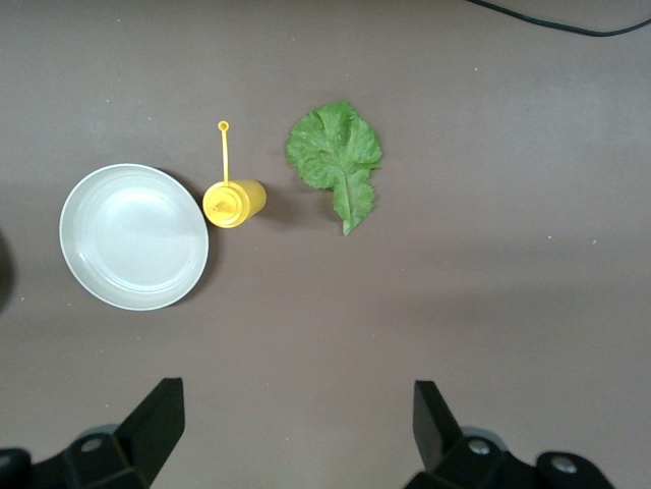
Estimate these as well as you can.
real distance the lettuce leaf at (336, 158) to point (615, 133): 37.8 centimetres.
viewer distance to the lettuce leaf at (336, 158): 51.2 centimetres.
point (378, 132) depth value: 52.2 centimetres.
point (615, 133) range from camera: 52.3 centimetres.
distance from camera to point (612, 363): 58.2 centimetres.
